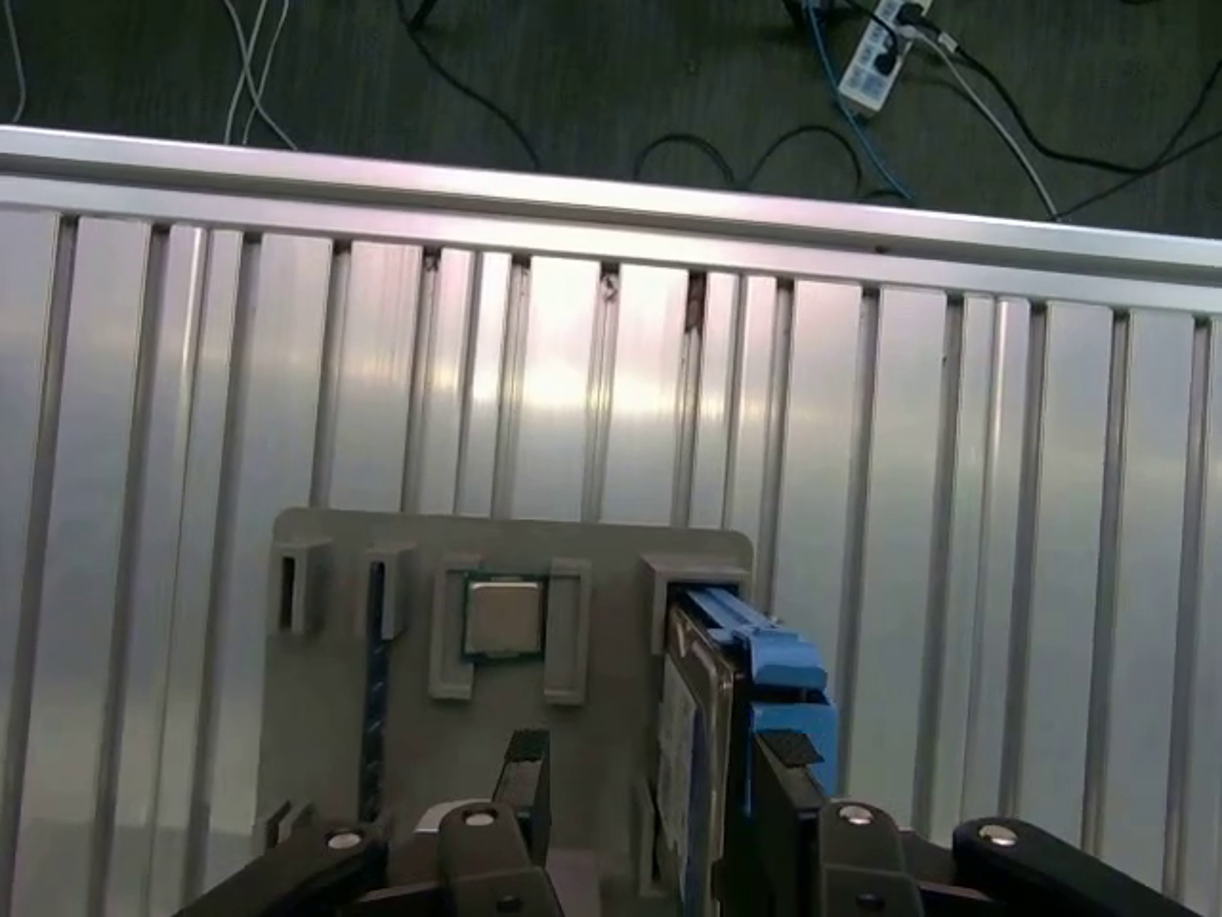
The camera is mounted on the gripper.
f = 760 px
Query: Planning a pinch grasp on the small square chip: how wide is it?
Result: Somewhere near 3.1 centimetres.
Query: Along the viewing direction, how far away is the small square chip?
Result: 31.7 centimetres, roughly.
